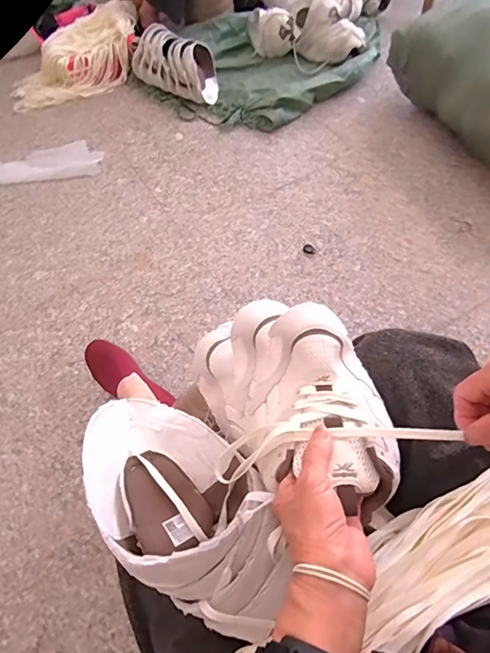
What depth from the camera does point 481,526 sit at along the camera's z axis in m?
0.363

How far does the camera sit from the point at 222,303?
104.4 cm

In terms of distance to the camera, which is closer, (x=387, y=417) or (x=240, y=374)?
(x=387, y=417)

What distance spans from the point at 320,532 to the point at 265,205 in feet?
3.369

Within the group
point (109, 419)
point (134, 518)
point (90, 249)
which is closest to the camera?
point (134, 518)

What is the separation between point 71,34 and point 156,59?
0.306m

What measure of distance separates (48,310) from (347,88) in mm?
1192

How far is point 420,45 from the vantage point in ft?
3.916

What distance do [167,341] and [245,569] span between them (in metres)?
0.679

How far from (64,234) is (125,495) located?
94.1 centimetres

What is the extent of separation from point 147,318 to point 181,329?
90 millimetres

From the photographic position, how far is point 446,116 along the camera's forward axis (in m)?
1.232

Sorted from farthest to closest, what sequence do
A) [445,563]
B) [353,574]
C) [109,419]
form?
[109,419]
[445,563]
[353,574]

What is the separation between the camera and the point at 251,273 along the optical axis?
1.090 m

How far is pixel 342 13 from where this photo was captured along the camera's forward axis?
151.2cm

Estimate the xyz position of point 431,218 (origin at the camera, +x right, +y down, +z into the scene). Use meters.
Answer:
(0.495, -0.287, 1.152)

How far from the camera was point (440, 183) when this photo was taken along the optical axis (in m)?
1.215

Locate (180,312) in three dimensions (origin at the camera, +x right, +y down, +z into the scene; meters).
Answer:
(-0.155, -0.033, 1.036)

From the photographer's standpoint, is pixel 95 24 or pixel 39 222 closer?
pixel 39 222

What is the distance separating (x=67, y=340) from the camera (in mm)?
1004

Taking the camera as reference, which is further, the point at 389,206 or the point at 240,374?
the point at 389,206

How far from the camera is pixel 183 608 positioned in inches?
15.30

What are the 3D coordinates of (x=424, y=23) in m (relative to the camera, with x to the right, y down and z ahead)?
(0.480, -0.809, 1.159)
